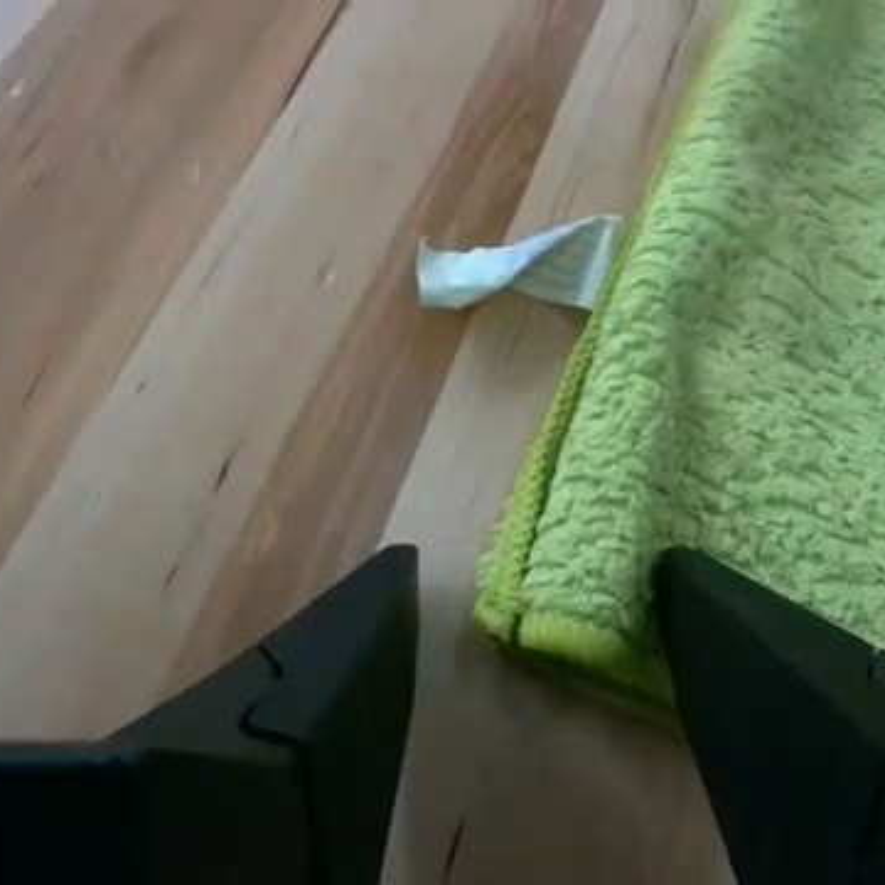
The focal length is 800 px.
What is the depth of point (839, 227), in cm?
13.2
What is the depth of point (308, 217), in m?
0.130
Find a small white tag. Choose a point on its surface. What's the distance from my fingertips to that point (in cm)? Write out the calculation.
Where the fingertips would meet: pixel (553, 589), depth ≈ 11.0 cm
Small white tag: pixel (517, 264), depth ≈ 13.0 cm
Forward = object depth − fingertip depth = 13.0 − 11.0 = 2.0 cm
Right of the fingertips ≈ -0.4 cm
Down from the fingertips ≈ -4.9 cm
Straight-line distance = √(forward² + right² + down²) = √(2.0² + (-0.4)² + (-4.9)²) = 5.3 cm
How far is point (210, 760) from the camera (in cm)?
4.1
